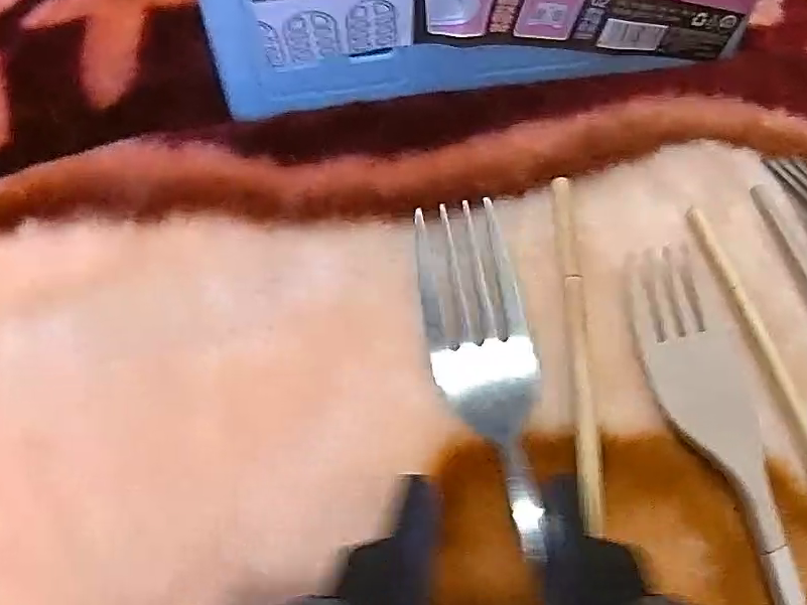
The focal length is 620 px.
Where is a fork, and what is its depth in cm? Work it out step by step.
Position in the image: (485, 359)
Edges: (443, 394), (539, 370)
Apparent span = √((539 − 443)² + (394 − 370)²) = 99 px
True span ≈ 2.3 cm
Depth = focal length × true span ÷ apparent span = 620 × 2.3 ÷ 99 = 14.4 cm
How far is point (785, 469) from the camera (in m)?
0.141
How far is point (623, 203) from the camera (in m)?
0.166
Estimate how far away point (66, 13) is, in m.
0.179
